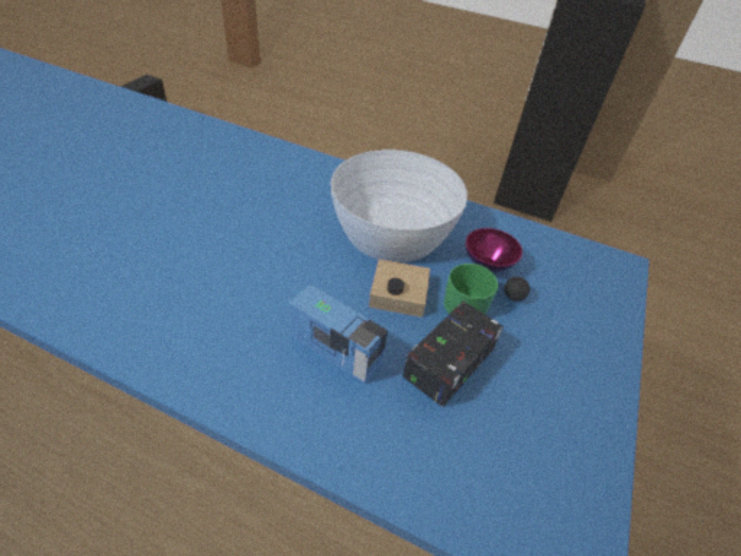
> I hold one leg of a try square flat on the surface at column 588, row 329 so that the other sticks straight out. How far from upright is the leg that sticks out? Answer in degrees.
0
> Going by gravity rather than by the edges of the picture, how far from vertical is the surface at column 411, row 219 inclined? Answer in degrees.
90
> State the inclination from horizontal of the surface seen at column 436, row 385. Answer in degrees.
89
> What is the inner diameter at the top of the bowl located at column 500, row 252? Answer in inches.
4
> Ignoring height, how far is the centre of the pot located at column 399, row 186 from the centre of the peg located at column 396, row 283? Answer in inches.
7
